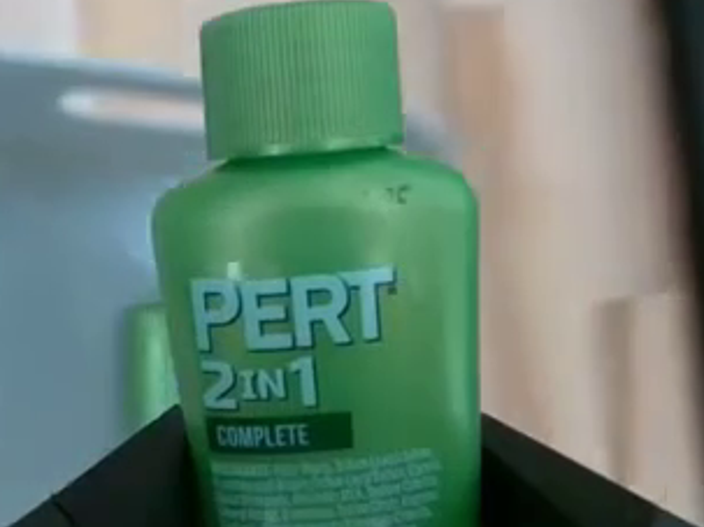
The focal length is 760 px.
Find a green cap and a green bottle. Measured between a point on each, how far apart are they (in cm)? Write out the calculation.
Green cap: at (300, 80), depth ≈ 8.2 cm
Green bottle: at (317, 240), depth ≈ 7.8 cm
Offset across the image ≈ 1.8 cm
Depth offset = 8.2 − 7.8 = 0.4 cm
Straight-line distance = √(offset across the image² + depth offset²) = √(1.8² + 0.4²) = 1.8 cm
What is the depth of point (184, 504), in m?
0.088
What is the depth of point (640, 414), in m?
0.301
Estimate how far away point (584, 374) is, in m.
0.294
